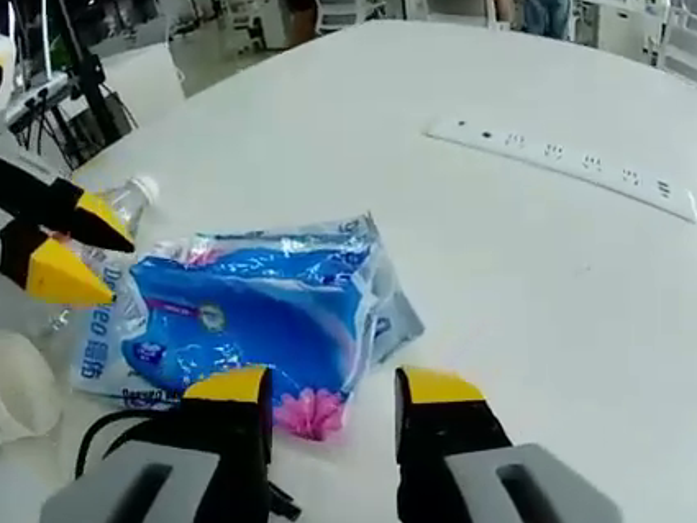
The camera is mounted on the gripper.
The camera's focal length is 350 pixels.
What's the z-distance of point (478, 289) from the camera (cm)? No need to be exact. Roughly 20 cm.
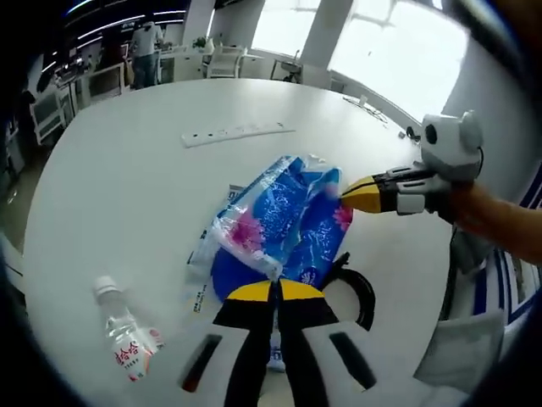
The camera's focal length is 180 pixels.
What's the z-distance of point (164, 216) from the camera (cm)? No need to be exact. Roughly 20 cm.
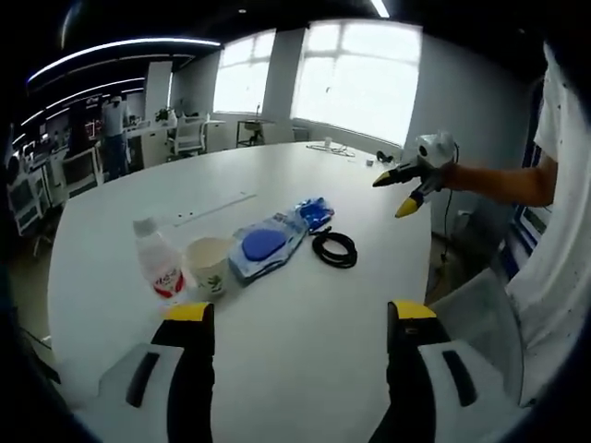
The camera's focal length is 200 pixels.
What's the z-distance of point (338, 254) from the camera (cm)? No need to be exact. Roughly 41 cm.
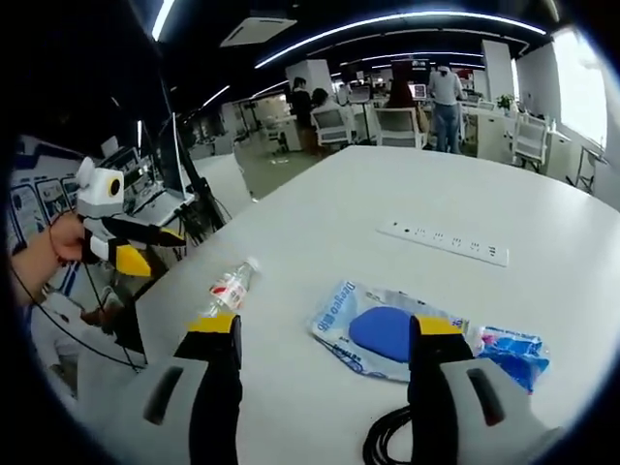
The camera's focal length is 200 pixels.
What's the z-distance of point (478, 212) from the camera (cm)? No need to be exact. Roughly 40 cm.
